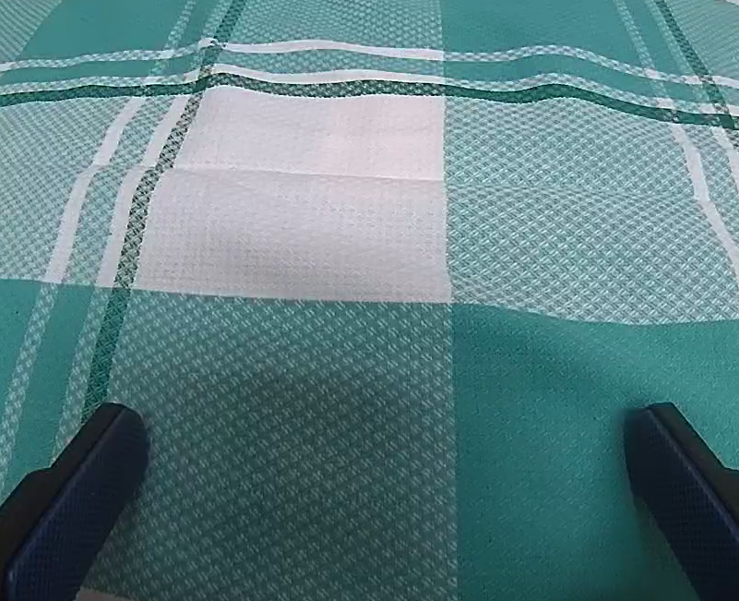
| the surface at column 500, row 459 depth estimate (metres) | 0.109 |
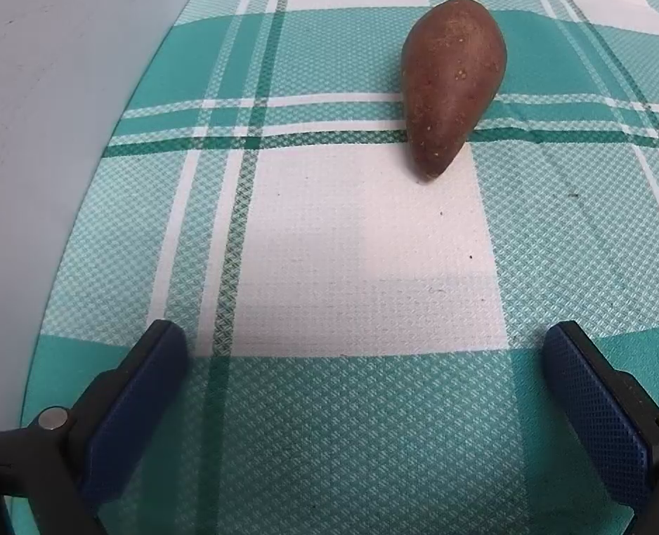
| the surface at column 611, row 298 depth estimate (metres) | 0.113 |
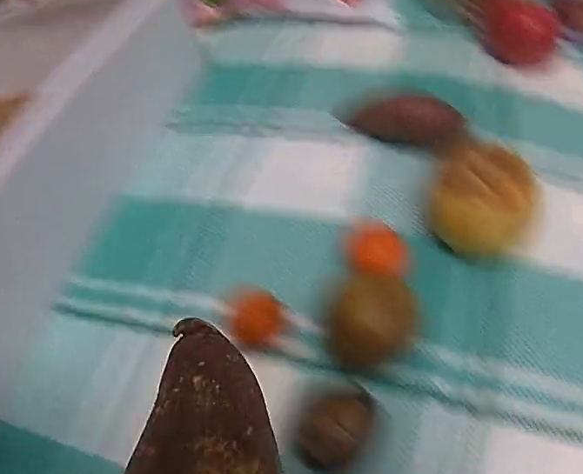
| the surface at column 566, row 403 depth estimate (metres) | 0.241 |
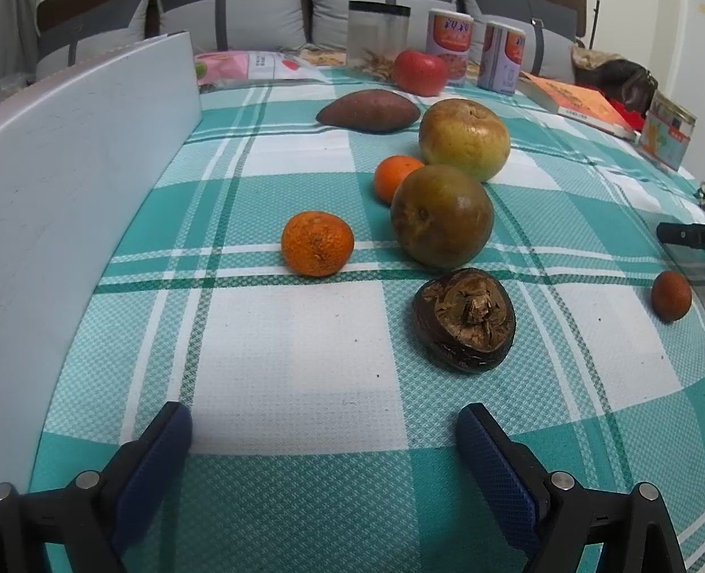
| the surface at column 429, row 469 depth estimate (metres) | 0.102 |
